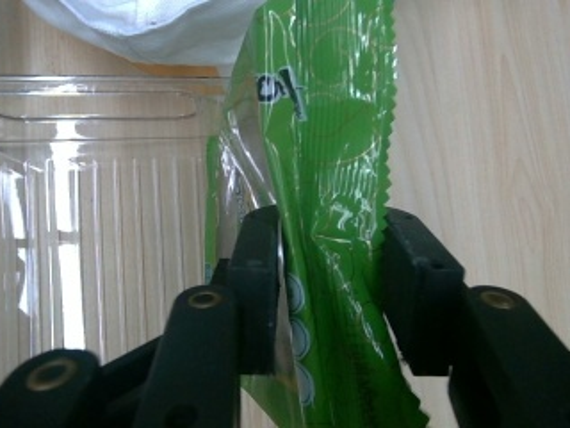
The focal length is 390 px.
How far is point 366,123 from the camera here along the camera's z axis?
84 mm

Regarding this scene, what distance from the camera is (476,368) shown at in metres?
0.063

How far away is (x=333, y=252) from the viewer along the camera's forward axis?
82 mm

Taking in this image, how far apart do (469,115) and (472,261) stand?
0.095m

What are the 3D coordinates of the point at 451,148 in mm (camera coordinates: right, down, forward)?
(107, -42, 246)

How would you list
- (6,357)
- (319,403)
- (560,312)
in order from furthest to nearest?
(560,312) > (6,357) > (319,403)

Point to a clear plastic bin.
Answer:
[50, 222]

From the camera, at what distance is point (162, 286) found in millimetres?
209

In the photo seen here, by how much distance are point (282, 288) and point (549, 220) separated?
9.77 inches

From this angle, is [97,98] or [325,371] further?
[97,98]

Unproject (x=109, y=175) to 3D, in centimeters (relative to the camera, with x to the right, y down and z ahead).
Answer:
(-9.4, -2.1, 21.0)

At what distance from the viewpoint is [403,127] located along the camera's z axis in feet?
0.793

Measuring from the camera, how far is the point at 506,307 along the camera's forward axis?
0.067 m

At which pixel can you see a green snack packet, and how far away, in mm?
[317,134], 85 mm

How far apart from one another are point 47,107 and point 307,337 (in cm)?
20.1

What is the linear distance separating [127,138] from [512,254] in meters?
0.246

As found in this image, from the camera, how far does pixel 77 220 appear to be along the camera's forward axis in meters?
0.205

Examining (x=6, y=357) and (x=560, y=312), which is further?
(x=560, y=312)

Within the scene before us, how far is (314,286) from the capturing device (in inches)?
3.27
